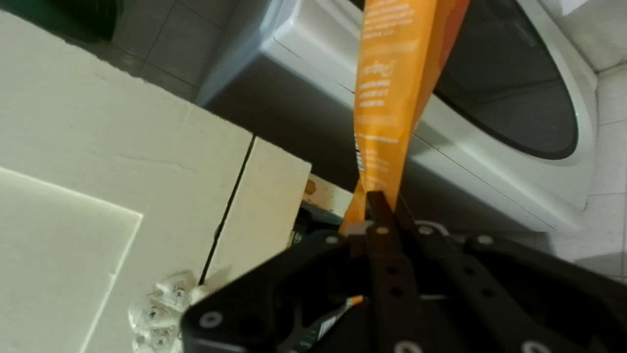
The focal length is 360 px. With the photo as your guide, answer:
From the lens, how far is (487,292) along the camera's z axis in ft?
0.29

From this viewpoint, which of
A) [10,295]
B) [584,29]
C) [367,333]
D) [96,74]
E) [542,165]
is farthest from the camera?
[584,29]

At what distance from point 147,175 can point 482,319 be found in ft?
0.59

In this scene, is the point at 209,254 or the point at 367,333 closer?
the point at 367,333

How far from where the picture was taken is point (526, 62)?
0.42 m

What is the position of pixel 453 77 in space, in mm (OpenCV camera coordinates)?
(134, -97, 349)

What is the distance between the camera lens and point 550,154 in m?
0.42

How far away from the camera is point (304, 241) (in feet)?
0.40

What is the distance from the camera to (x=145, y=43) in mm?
493

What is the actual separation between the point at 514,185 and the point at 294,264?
0.35 meters

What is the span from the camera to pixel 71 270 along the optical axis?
0.589 feet

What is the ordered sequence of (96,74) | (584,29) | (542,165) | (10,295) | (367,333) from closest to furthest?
1. (367,333)
2. (10,295)
3. (96,74)
4. (542,165)
5. (584,29)

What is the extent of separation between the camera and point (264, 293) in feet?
0.31

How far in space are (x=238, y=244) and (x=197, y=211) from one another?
32mm

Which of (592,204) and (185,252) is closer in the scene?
(185,252)

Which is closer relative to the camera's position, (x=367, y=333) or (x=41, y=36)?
(x=367, y=333)

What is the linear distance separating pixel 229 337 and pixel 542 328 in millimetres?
68

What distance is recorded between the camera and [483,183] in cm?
39.2

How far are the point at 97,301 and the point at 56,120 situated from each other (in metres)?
0.09

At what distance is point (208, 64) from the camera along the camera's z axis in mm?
525

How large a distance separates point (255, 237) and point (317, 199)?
0.07 metres

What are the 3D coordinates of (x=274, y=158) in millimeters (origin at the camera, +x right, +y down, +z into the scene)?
(-28, -13, 240)

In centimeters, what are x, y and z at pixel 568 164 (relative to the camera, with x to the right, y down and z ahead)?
(30.6, -1.6, 43.6)
